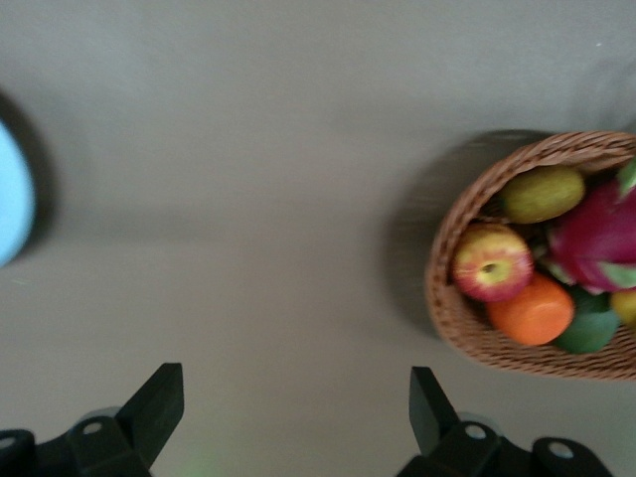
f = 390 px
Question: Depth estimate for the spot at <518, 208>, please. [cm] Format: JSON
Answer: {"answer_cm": 33.0}

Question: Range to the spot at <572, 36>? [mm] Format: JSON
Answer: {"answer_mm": 335}

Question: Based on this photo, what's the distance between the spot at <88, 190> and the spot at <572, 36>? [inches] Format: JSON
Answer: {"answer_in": 18.2}

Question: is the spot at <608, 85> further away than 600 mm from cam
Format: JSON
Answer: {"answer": false}

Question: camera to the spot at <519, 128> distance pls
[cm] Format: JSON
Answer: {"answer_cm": 36.4}

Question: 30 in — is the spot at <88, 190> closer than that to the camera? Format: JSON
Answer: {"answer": true}

